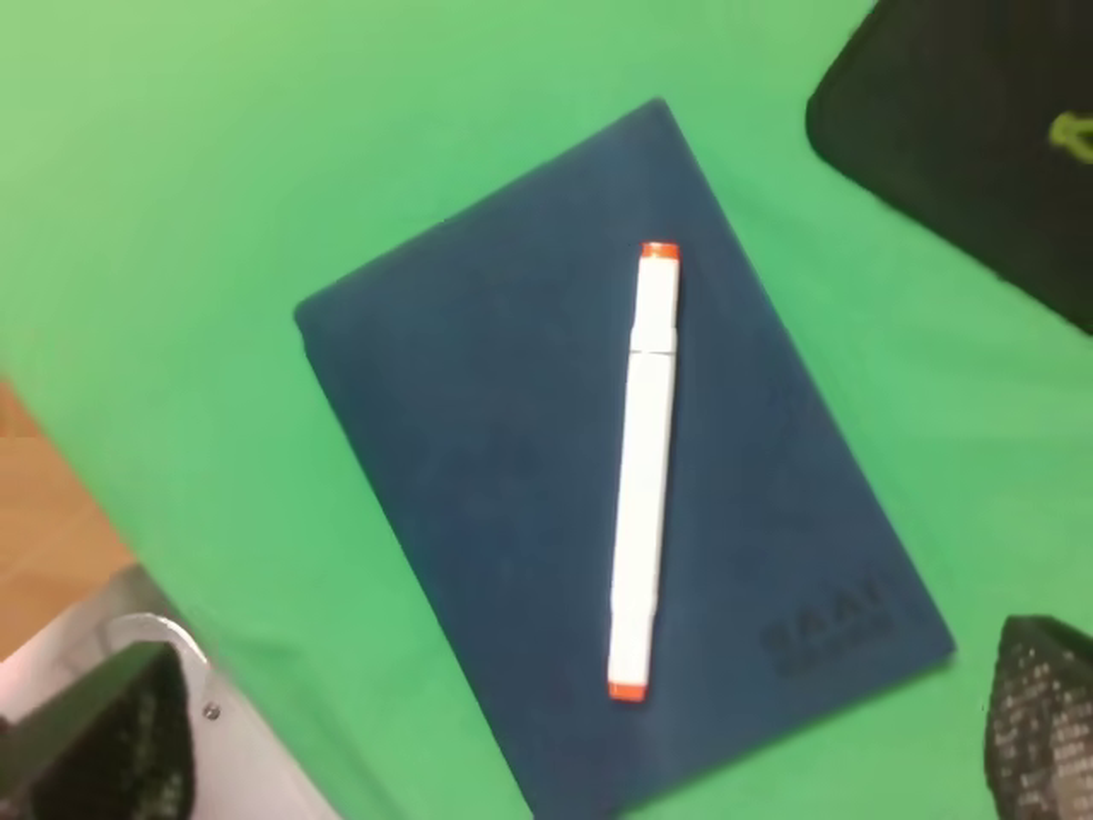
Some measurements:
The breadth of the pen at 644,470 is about 16 mm.
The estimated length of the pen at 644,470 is 164 mm.
